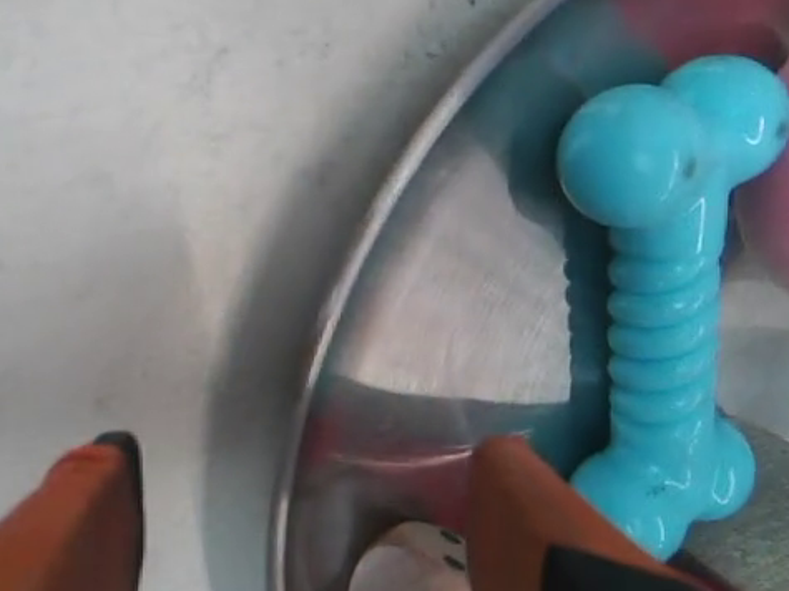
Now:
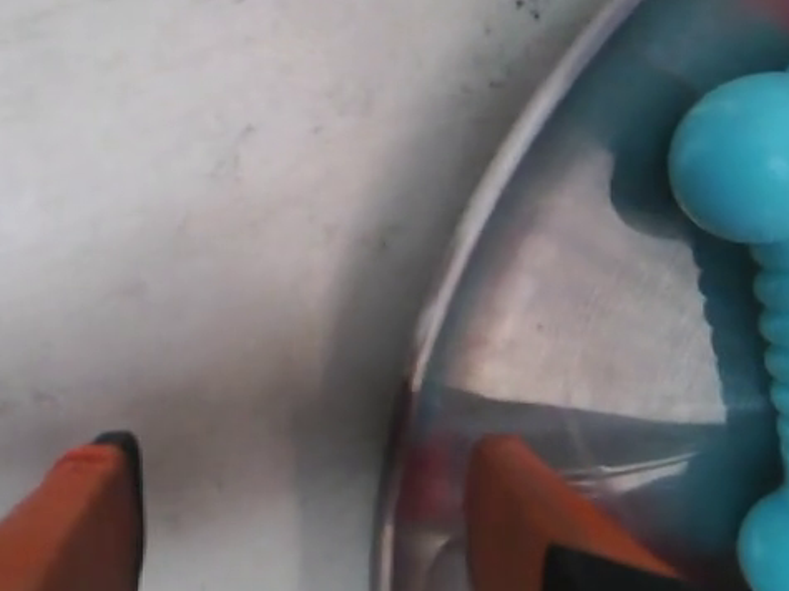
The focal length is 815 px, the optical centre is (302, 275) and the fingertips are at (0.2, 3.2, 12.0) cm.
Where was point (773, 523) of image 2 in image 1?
[599, 476]
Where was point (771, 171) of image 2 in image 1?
[641, 166]
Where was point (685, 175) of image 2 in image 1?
[571, 163]
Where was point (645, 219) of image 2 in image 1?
[528, 204]
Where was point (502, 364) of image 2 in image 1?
[392, 345]
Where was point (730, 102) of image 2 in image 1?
[612, 105]
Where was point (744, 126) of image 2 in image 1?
[623, 126]
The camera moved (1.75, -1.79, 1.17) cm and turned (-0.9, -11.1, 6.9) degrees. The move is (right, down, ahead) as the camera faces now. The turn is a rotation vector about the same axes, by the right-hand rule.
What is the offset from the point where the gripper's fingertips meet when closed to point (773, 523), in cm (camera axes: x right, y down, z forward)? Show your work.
Match in image 1: (599, 476)
Lens distortion: small
Corrected for the turn = (599, 476) rotated by (0.9, 11.1, -6.9) degrees = (817, 431)
Shift in y = 431 - 523 = -92 px
Pixels from centre = 431 - 275 = 156 px
Depth = (focal length * move down - pixels from centre * move ahead) / shift = (815 * (-1.79) - 156 * 1.17) / (-92) = (-1458.85 - 182.52) / (-92) = -1641.37 / (-92) = 17.8 cm
Right of the camera: about 10.1 cm
Down from the camera: about 5.4 cm
From the fingertips = (right, down, depth) - fingertips = (10.1, 5.4, 17.8) - (0.2, 3.2, 12.0) = (9.9, 2.2, 5.8) cm
Between the fingers? no
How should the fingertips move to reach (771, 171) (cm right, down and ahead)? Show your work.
Match in image 1: (641, 166)
Lens distortion: small
Corrected for the turn = (641, 166) rotated by (0.9, 11.1, -6.9) degrees = (827, 86)
Shift in y = 86 - 171 = -85 px
Pixels from centre = 86 - 275 = -189 px
Depth = (focal length * move down - pixels from centre * move ahead) / shift = (815 * (-1.79) - (-189) * 1.17) / (-85) = (-1458.85 - (-221.13)) / (-85) = -1237.72 / (-85) = 14.6 cm
Right of the camera = (x - centre x) * depth / focal length = (771 - 302) * 14.6 / 815 = 8.4 cm
Down from the camera = (y - centre y) * depth / focal length = (171 - 275) * 14.6 / 815 = -1.9 cm
From the fingertips = (right, down, depth) - fingertips = (8.4, -1.9, 14.6) - (0.2, 3.2, 12.0) = (8.2, -5.1, 2.6) cm
Between the fingers? no
